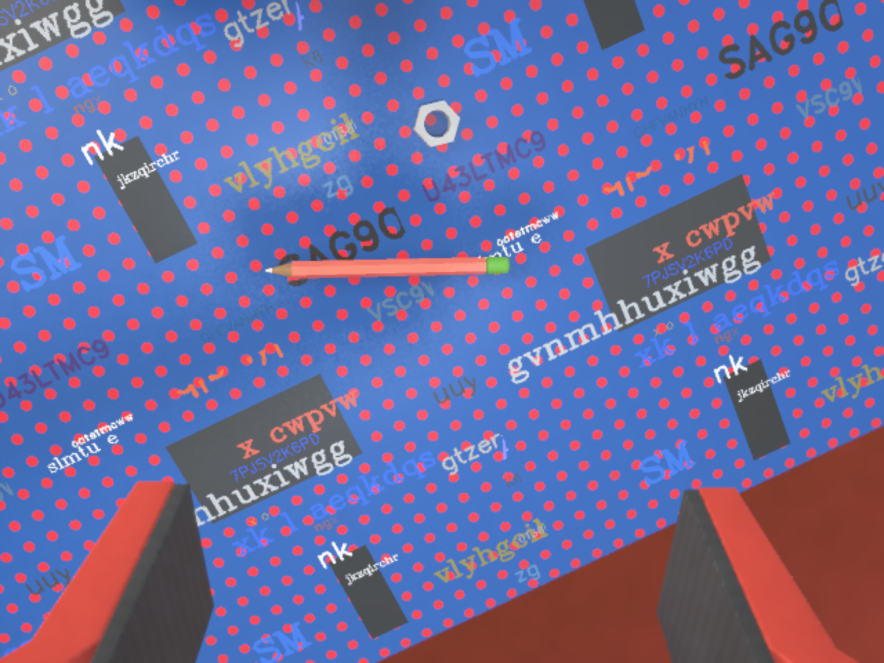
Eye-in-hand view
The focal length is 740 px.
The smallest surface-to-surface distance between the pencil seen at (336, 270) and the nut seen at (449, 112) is 5 cm.
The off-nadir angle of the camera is 15°.
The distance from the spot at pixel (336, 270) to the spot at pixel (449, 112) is 8 cm.
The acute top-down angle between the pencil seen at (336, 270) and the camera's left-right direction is 0°.
